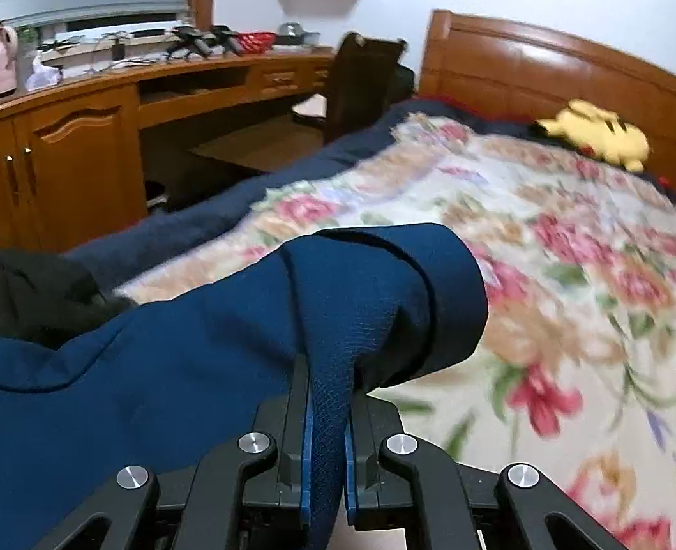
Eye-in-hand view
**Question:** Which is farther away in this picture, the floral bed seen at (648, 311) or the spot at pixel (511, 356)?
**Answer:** the floral bed seen at (648, 311)

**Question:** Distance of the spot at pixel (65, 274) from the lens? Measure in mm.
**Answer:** about 293 mm

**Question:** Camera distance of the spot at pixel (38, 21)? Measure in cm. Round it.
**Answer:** about 93 cm

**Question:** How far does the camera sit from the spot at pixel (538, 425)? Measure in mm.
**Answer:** about 317 mm

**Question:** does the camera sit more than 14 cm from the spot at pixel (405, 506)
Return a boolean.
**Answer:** false

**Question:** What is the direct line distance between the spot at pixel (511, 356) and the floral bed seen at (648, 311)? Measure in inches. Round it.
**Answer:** about 12 in

